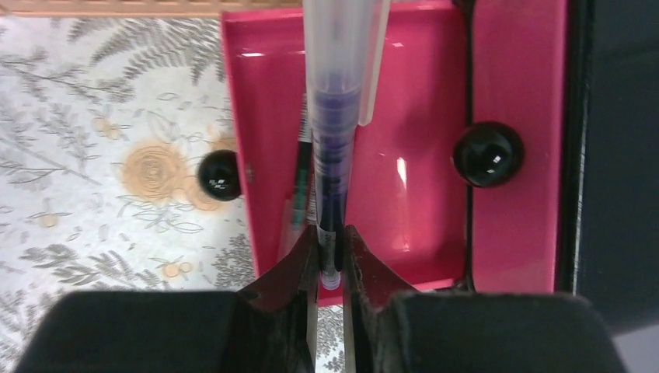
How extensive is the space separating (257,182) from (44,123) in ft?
0.526

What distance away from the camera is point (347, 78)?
0.214 ft

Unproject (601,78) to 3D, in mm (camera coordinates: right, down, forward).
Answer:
(100, -42, 123)

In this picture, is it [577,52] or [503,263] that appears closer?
[577,52]

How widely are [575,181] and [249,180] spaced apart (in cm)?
15.4

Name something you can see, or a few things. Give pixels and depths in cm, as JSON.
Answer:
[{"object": "pink drawer", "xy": [423, 94], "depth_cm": 22.5}, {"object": "pen", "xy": [339, 101], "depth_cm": 6.9}]

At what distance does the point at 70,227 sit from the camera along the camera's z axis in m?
0.240

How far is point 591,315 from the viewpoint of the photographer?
3.2 centimetres

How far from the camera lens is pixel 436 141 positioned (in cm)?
23.0

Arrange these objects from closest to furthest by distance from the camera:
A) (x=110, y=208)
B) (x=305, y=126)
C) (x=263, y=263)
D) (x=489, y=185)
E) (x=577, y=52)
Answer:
(x=577, y=52) → (x=489, y=185) → (x=263, y=263) → (x=305, y=126) → (x=110, y=208)

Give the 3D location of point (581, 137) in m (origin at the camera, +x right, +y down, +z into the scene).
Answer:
(0.095, -0.020, 0.126)

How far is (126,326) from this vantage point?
32 mm

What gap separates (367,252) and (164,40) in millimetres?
229

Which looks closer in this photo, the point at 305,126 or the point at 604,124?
the point at 604,124

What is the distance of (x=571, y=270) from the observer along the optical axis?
135mm

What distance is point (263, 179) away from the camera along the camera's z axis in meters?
0.206

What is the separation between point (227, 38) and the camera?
0.176m

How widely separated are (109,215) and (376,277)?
238mm
